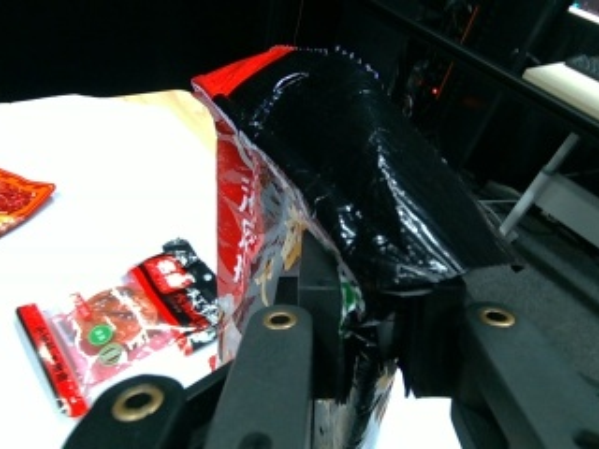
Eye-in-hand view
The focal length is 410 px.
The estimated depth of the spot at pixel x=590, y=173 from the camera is 153.1 cm.
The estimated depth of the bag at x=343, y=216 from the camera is 8.0 cm.
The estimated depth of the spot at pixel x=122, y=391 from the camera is 6.1 cm.
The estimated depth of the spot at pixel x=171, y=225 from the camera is 46.3 cm.
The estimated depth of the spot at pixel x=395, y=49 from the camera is 147.9 cm.
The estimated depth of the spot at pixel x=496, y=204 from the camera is 185.6 cm.
